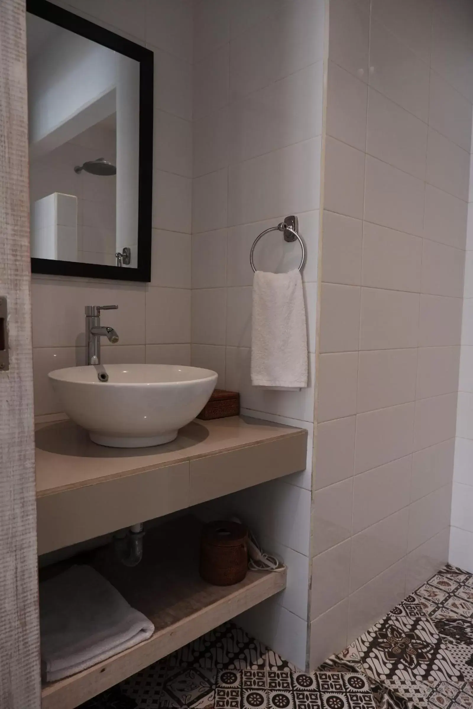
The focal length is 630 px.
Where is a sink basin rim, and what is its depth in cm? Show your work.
Location: (116, 370)
Endpoints: (49, 374), (213, 376)
Apparent size = √((213 - 49)² + (376 - 374)²) = 164 px
Physical size ≈ 39.3 cm
Distance = focal length · physical size / apparent size = 630 · 39.3 / 164 = 151.0 cm
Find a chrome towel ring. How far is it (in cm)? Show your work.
Location: (288, 237)
Endpoints: (249, 253), (298, 229)
Apparent size = √((298 - 249)² + (253 - 229)²) = 55 px
Physical size ≈ 13.3 cm
Distance = focal length · physical size / apparent size = 630 · 13.3 / 55 = 152.3 cm
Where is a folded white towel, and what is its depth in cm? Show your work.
Location: (278, 332)
Endpoints: (278, 273), (279, 387)
Apparent size = √((279 - 278)² + (387 - 273)²) = 114 px
Physical size ≈ 27.8 cm
Distance = focal length · physical size / apparent size = 630 · 27.8 / 114 = 153.6 cm
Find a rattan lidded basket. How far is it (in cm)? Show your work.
Location: (223, 553)
Endpoints: (222, 585), (226, 520)
Apparent size = √((226 - 222)² + (585 - 520)²) = 65 px
Physical size ≈ 16.1 cm
Distance = focal length · physical size / apparent size = 630 · 16.1 / 65 = 156.0 cm
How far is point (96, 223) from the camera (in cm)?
164.7
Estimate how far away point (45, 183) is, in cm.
155.3
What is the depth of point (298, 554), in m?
1.607
